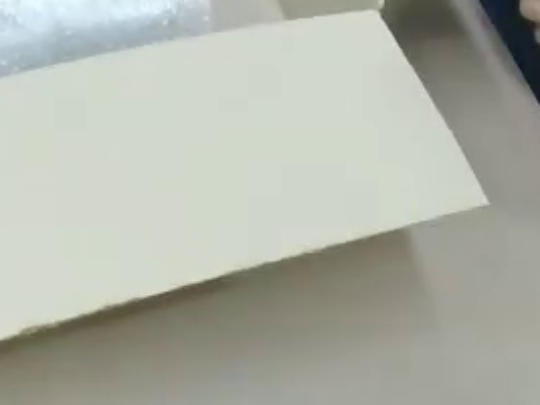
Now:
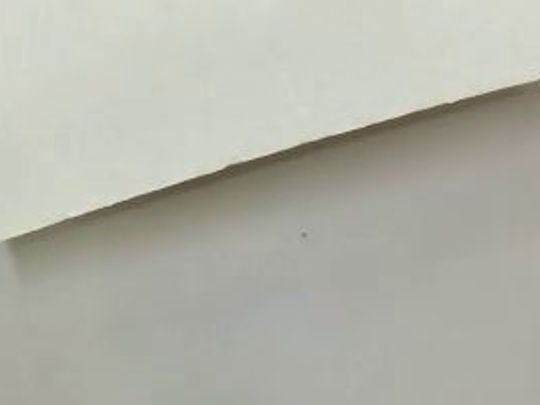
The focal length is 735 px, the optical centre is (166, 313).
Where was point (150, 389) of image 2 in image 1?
out of view
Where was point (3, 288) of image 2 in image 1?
out of view
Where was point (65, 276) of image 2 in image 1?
out of view
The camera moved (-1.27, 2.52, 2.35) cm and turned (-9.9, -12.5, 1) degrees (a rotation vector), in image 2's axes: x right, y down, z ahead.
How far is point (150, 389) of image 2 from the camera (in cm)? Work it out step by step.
Match in image 1: out of view, so can't triangulate
Depth ~ 36.8 cm
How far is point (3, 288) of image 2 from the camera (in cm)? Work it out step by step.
Match in image 1: out of view, so can't triangulate
Depth ~ 38.5 cm
